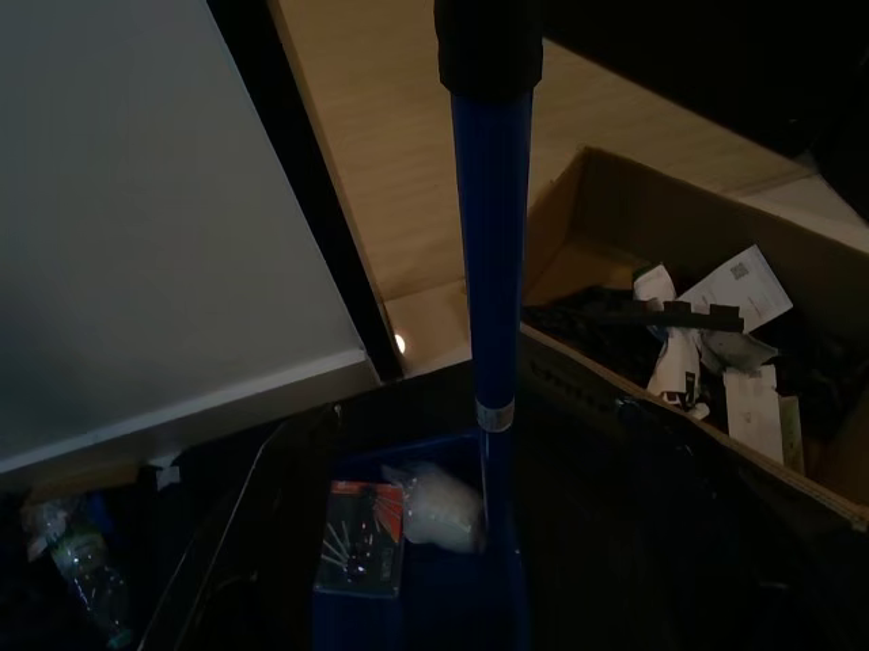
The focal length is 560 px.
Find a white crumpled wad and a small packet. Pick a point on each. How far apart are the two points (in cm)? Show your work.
White crumpled wad: pixel (443, 510), depth ~ 59.3 cm
Small packet: pixel (360, 536), depth ~ 61.6 cm
Gap in the image plane ~ 9.9 cm
Depth gap = 61.6 - 59.3 = 2.3 cm
Total distance = sqrt(gap in the image plane**2 + depth gap**2) = sqrt(9.9**2 + 2.3**2) = 10.2 cm
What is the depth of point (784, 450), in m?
0.587
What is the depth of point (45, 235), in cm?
42.6
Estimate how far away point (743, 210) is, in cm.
62.3
